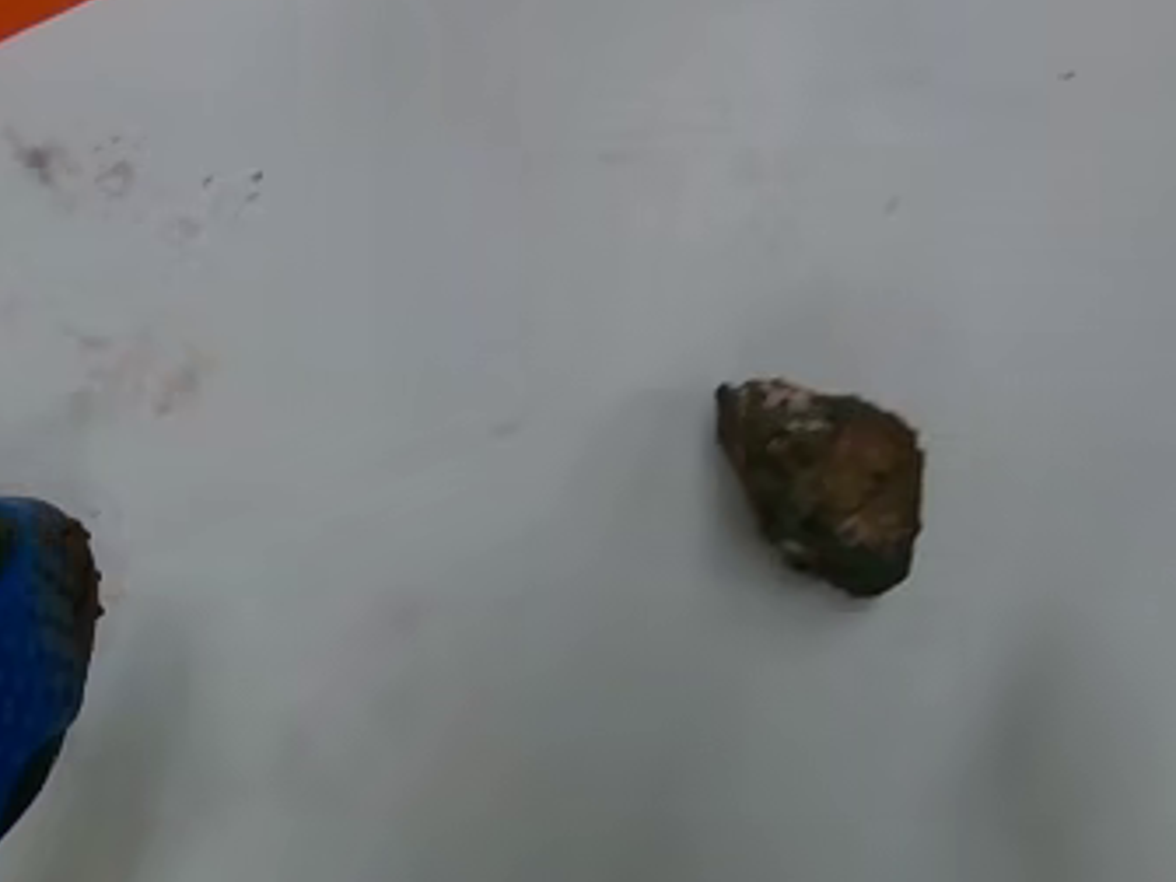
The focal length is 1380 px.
**Question:** In the picture, is the white paper seen at (456, 859) further left or further right than the small brown mineral?
**Answer:** left

**Question:** Would the gripper, opening to 30 millimeters, be wide enough for the small brown mineral? Yes or no?
**Answer:** Yes.

**Question:** Assuming the small brown mineral stays put, should the white paper seen at (456, 859) be carried down or up in the picture to reach it?
**Answer:** up

